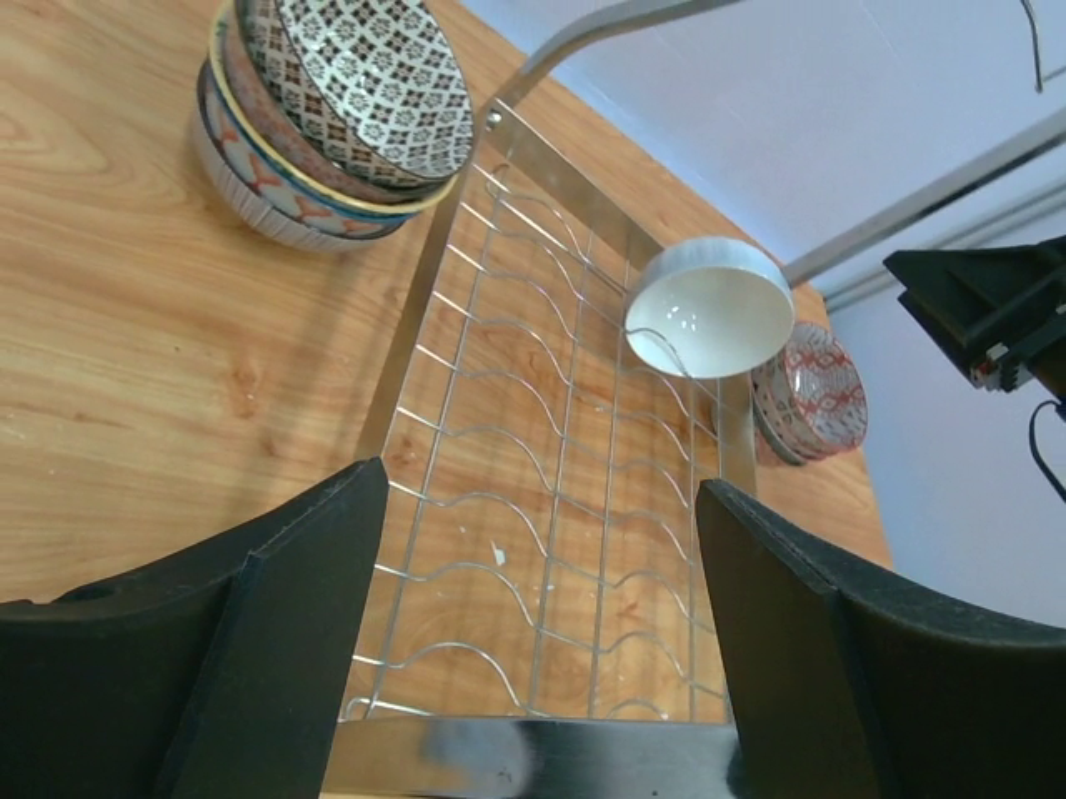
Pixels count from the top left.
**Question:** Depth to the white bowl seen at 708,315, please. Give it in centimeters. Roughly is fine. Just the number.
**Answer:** 49

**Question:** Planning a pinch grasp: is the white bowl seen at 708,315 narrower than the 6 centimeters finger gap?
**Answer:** No

